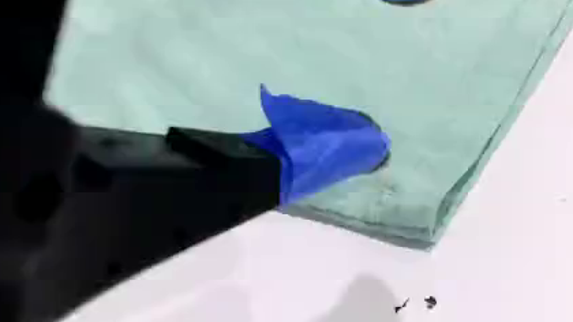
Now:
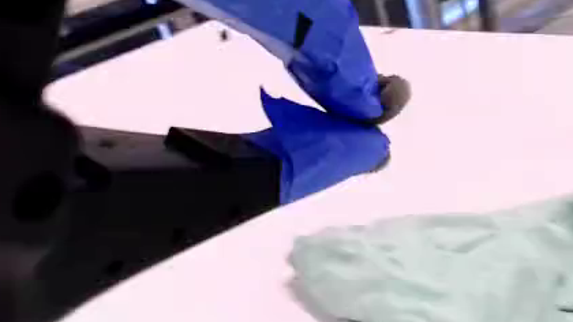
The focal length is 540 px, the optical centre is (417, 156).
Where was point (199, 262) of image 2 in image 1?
out of view
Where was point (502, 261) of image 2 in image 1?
out of view
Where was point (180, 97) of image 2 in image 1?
out of view
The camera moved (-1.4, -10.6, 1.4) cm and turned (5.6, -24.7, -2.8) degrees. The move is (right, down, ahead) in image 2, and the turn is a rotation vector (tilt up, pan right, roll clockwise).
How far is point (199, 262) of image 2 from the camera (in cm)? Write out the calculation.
In image 1: out of view, so can't triangulate
Depth by eye ≈ 28.1 cm
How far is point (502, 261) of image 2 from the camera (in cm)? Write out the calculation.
In image 1: out of view, so can't triangulate
Depth by eye ≈ 21.7 cm
